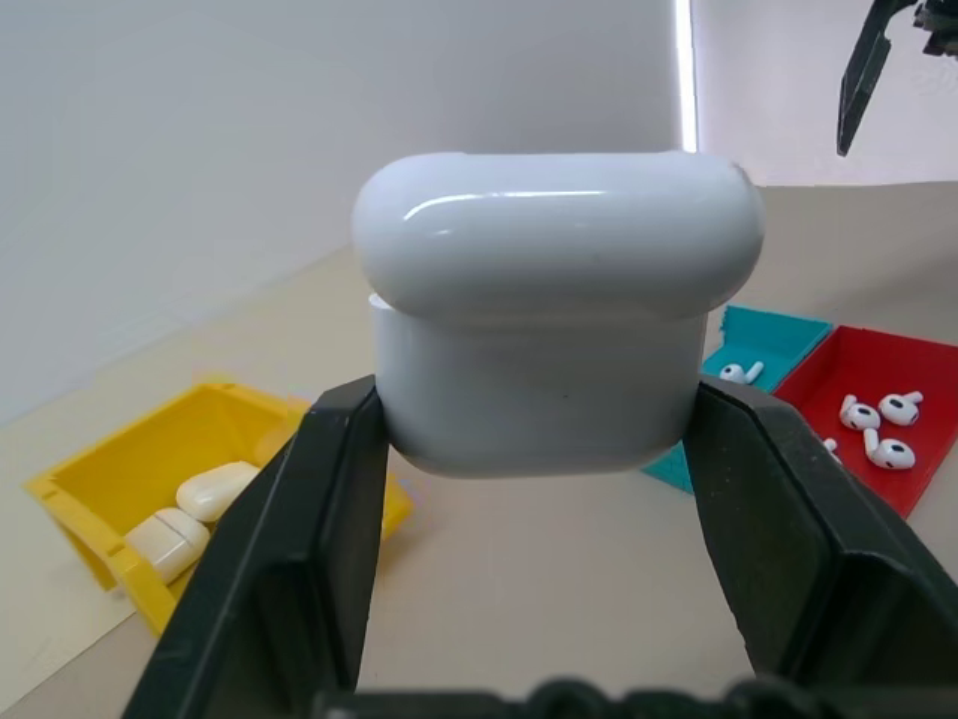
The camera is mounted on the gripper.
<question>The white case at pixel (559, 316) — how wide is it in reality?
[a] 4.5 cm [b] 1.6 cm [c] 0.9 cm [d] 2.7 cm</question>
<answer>[a]</answer>
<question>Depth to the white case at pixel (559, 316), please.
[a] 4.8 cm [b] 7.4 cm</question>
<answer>[b]</answer>
